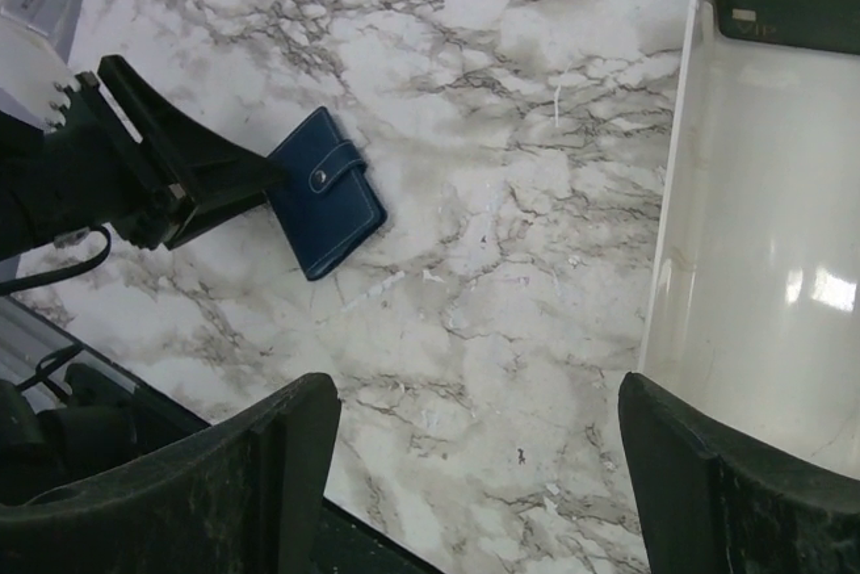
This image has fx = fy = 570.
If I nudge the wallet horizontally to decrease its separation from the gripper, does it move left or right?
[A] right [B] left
A
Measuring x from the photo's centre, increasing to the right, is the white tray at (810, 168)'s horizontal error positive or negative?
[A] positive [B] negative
A
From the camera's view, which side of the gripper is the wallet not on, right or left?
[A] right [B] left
A
